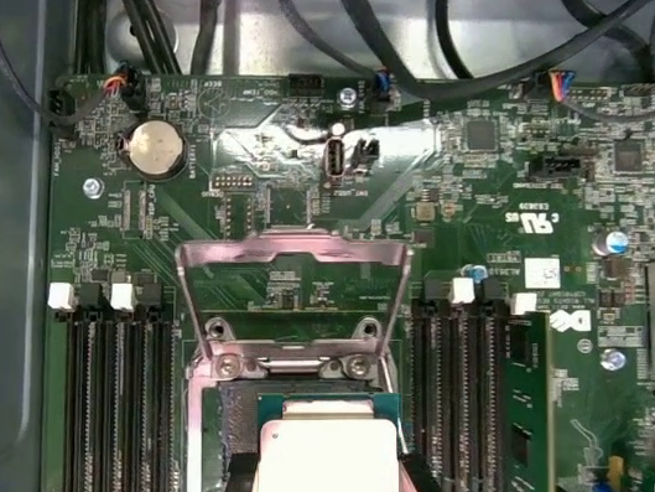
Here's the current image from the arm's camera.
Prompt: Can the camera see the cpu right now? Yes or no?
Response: yes

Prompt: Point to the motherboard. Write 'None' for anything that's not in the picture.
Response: (463, 177)

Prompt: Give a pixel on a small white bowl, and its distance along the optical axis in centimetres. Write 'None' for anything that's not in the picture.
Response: None

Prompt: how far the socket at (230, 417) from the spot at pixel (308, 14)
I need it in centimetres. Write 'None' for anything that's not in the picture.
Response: 16.3

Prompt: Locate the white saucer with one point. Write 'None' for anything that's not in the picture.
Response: None

